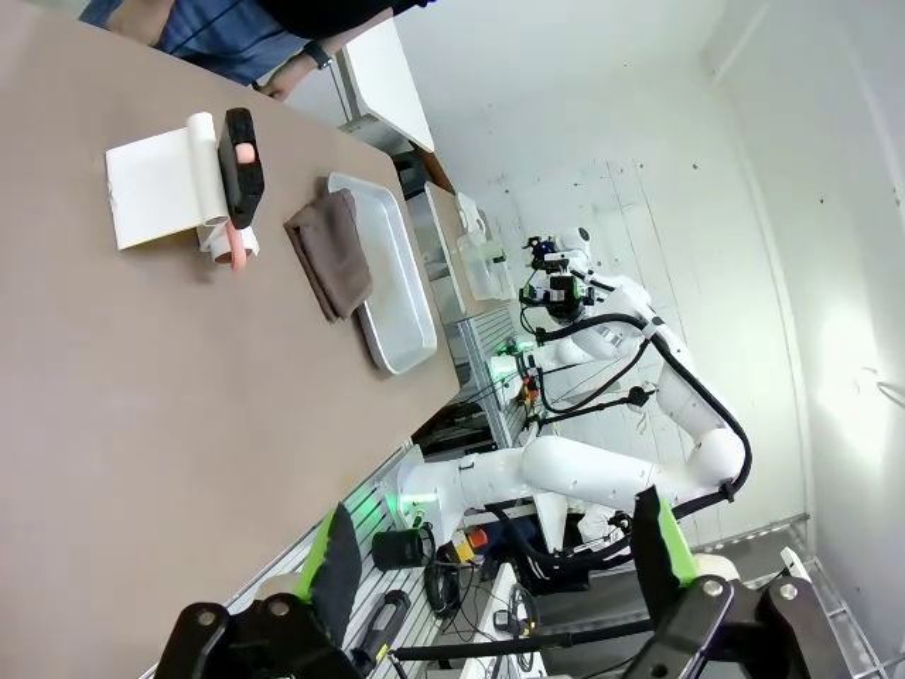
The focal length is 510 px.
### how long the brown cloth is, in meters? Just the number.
0.177

